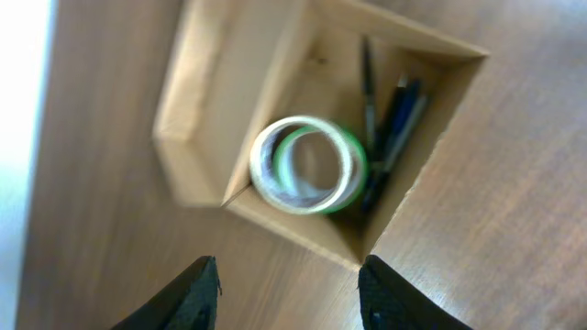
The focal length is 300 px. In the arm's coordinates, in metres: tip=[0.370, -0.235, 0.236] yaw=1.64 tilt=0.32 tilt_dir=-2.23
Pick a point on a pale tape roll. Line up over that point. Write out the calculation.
Pale tape roll: pixel (296, 204)
Spot straight below the gripper: (347, 143)
Offset right in the picture ≈ -0.041 m
Offset up in the picture ≈ -0.049 m
Picture right, in the arm's axes = (cos(yaw), sin(yaw)) = (cos(1.64), sin(1.64)) = (-0.069, 0.998)
Picture up, in the arm's axes = (-sin(yaw), cos(yaw)) = (-0.998, -0.069)
Move = offset right × picture right + offset up × picture up = -0.041 × (-0.069, 0.998) + (-0.049) × (-0.998, -0.069) = (0.052, -0.038) m
New position = tip + move = (0.370, -0.235) + (0.052, -0.038) = (0.422, -0.273) m
Length of the move = √(0.052² + (-0.038)²) = 0.064 m
Lined up to begin with (within 0.02 m)? 0.064 ≥ 0.02, so no
